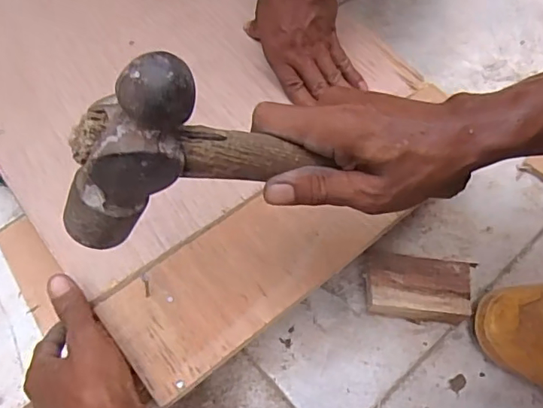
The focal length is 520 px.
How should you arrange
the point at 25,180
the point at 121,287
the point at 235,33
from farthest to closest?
the point at 235,33 → the point at 25,180 → the point at 121,287

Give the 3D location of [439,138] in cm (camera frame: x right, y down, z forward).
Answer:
(9.2, -3.6, 28.6)

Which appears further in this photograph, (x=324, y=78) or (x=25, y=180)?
(x=324, y=78)

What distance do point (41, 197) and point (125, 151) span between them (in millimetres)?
256

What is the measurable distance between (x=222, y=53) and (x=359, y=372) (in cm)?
37.3

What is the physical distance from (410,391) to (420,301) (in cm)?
8.6

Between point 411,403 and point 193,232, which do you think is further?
point 411,403

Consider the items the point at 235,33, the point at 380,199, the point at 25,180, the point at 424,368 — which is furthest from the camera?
the point at 235,33

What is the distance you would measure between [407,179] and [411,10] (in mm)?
526

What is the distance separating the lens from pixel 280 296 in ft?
1.383

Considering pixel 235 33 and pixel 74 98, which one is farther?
pixel 235 33

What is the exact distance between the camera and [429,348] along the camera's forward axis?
513 millimetres

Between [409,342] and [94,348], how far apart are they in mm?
309

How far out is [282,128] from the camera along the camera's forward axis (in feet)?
0.930

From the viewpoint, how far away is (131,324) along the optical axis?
0.401m

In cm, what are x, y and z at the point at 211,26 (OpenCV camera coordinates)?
(-7.0, -20.8, 61.2)

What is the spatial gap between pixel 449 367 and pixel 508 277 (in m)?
0.120

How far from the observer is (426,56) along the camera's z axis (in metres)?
0.672

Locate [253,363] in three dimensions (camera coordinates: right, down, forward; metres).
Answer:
(-0.017, 0.155, 0.505)

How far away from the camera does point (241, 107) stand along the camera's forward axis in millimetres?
534

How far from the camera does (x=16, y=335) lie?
517 mm

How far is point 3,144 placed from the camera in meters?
0.477

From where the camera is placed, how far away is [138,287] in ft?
1.362
